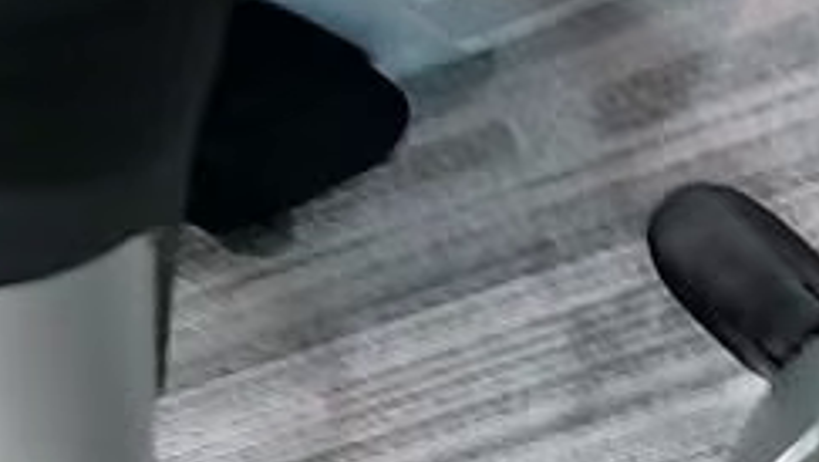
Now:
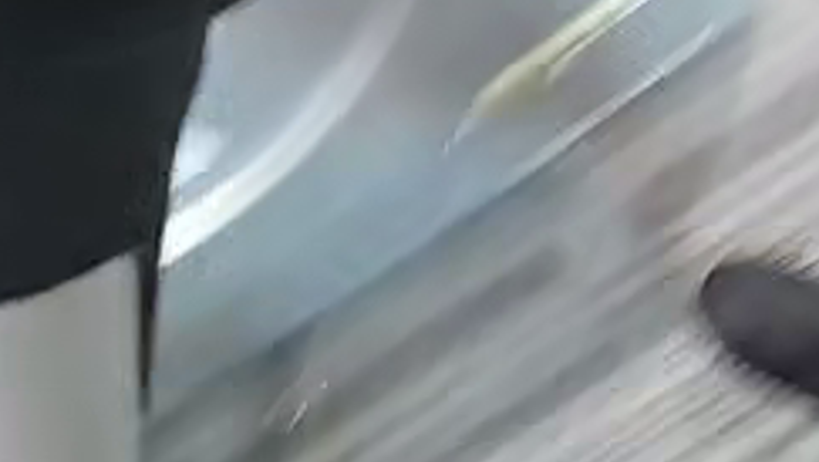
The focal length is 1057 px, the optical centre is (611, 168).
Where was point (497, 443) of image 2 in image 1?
[407, 317]
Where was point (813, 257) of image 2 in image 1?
[780, 207]
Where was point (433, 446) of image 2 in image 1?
[339, 304]
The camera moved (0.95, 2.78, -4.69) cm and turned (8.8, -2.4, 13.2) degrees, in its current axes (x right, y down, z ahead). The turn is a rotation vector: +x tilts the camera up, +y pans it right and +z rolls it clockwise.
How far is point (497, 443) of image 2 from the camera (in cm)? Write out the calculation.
Match in image 1: (407, 317)
Lens distortion: small
With the camera's turn undone = (407, 317) rotated by (-8.8, 2.4, -13.2) degrees = (505, 524)
Shift in y = 524 - 443 = 81 px
Pixels from centre = 524 - 168 = 356 px
Depth = (focal length * move down - pixels from centre * move ahead) / shift = (1057 * 2.78 - 356 * (-4.69)) / 81 = (2938.46 - (-1669.64)) / 81 = 4608.1 / 81 = 56.9 cm
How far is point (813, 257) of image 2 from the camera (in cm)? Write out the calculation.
Match in image 1: (780, 207)
Lens distortion: small
With the camera's turn undone = (780, 207) rotated by (-8.8, 2.4, -13.2) degrees = (852, 325)
Shift in y = 325 - 257 = 68 px
Pixels from centre = 325 - 168 = 157 px
Depth = (focal length * move down - pixels from centre * move ahead) / shift = (1057 * 2.78 - 157 * (-4.69)) / 68 = (2938.46 - (-736.33)) / 68 = 3674.79 / 68 = 54.0 cm
